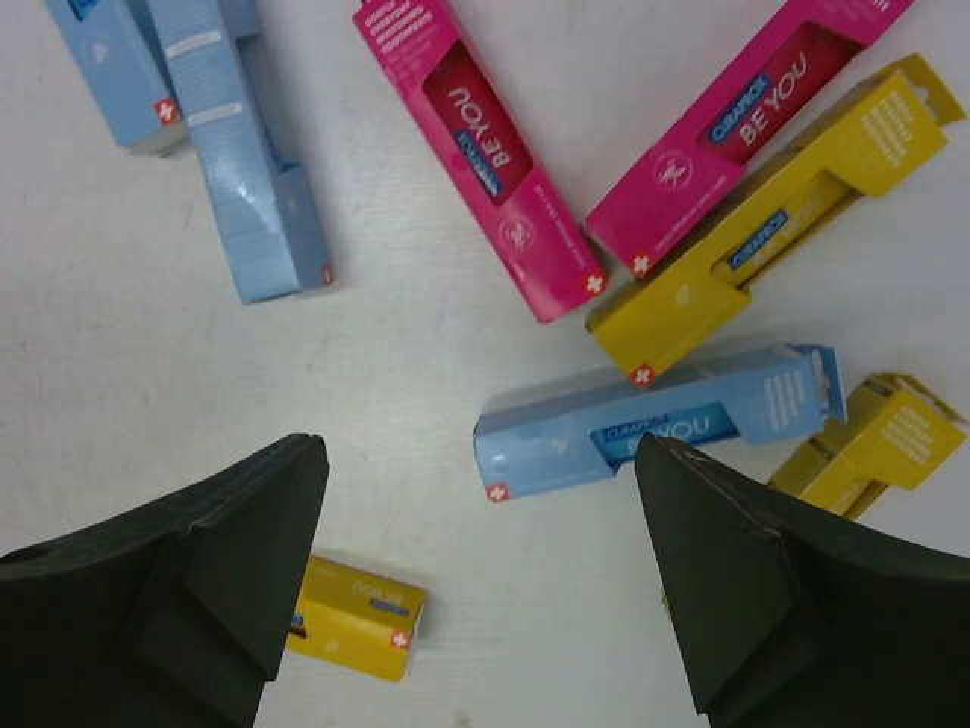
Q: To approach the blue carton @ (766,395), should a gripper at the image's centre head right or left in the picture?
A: right
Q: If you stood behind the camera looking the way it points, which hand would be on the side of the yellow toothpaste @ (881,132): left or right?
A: right
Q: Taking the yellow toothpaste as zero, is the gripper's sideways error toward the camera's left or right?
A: left
